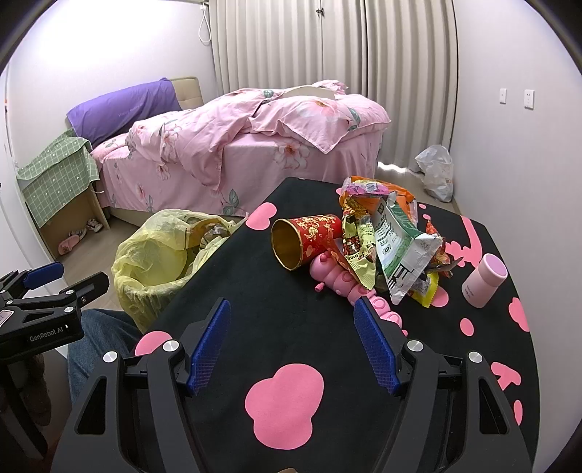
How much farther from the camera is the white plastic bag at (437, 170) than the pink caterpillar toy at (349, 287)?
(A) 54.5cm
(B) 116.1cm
B
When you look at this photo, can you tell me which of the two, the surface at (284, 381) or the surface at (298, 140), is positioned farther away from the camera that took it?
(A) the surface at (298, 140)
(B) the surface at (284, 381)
A
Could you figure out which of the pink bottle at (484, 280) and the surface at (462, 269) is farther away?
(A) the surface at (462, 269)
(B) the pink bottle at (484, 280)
A
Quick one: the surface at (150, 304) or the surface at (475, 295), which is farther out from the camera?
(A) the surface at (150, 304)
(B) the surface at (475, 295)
A
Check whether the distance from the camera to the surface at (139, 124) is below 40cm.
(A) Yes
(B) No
B
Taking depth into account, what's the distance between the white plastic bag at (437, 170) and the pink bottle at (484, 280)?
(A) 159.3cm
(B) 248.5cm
A
